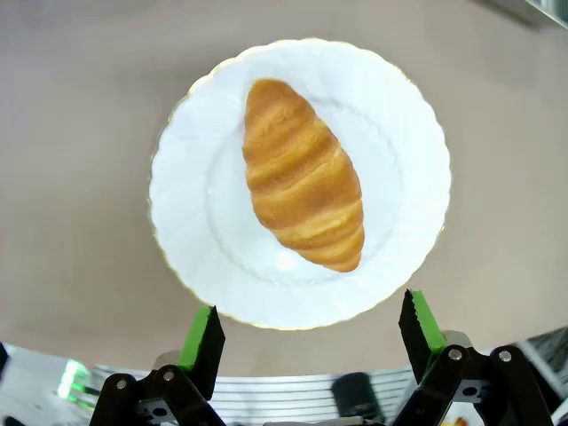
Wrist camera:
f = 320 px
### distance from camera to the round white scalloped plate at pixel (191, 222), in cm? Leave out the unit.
22.1

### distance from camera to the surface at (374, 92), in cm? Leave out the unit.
19.9

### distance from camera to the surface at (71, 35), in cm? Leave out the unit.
16.5

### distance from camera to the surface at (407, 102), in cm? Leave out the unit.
20.2

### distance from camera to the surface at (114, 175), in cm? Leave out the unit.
21.1

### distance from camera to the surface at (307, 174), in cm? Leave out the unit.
18.2

